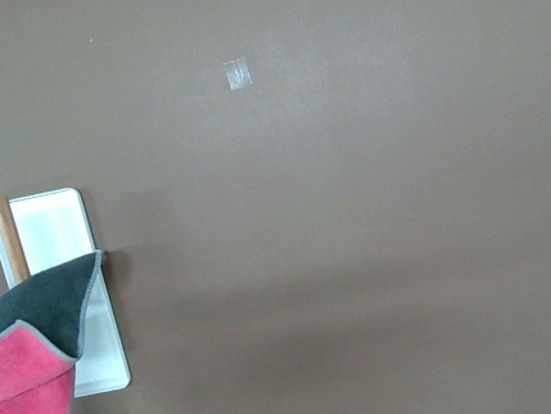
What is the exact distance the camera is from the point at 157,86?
1.850 feet

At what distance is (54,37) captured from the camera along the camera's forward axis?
56.8 cm

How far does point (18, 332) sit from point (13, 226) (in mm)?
99

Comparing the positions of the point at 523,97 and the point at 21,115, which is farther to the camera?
the point at 21,115

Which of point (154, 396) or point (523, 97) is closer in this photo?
point (523, 97)

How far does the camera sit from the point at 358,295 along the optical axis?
1.857 feet

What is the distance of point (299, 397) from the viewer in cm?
58.1

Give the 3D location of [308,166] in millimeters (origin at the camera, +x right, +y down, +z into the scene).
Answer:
(38, -44, 559)

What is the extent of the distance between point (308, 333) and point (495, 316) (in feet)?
0.717

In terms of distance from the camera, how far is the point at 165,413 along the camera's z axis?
595mm

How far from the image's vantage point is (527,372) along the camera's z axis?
558 millimetres

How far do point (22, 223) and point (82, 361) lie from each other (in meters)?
0.175

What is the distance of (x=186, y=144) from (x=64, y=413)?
11.84 inches

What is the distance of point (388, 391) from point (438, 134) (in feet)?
1.000

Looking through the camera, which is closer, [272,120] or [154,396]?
[272,120]

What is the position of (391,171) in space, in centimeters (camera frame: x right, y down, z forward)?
(12.9, -3.9, 55.2)

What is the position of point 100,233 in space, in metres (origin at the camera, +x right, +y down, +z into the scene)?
(-0.199, 0.031, 0.582)

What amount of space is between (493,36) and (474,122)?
9.3 cm

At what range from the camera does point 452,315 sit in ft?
1.836

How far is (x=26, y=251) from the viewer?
23.05 inches

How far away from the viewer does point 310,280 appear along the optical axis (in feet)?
1.866
